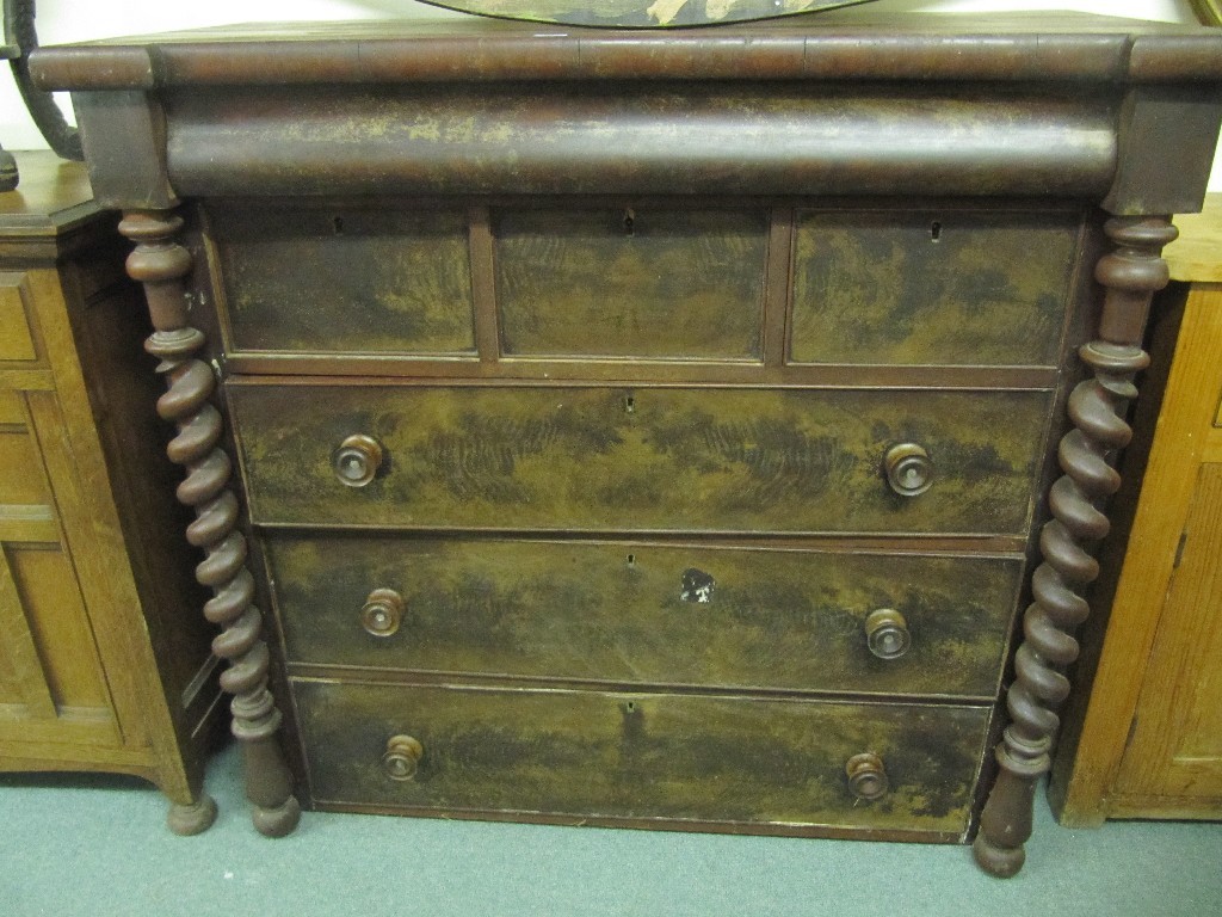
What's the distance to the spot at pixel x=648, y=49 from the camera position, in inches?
Around 56.4 in.
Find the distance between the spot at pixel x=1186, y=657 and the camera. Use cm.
Approximately 182.0 cm.
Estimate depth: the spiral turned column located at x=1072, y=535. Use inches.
Estimated at 64.7 in.
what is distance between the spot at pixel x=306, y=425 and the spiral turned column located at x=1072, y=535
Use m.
It comes to 0.968 m.
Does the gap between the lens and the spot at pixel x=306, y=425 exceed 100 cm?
Yes.
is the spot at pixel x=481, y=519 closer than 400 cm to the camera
Yes.
